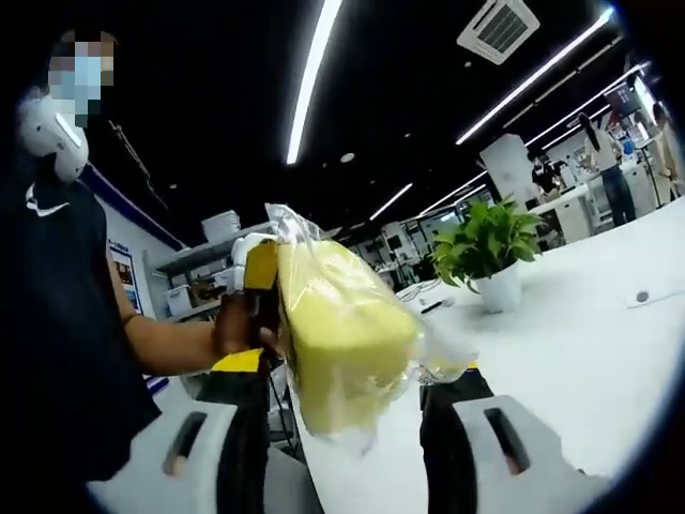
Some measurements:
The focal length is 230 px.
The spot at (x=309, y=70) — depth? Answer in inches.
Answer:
54.4 inches
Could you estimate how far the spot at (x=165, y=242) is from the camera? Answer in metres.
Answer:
2.412 metres
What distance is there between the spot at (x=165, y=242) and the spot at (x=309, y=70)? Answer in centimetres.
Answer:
278.5 centimetres
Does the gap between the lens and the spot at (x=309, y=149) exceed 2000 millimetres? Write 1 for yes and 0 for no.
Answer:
1
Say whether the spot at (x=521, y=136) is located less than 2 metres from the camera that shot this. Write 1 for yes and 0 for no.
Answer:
0
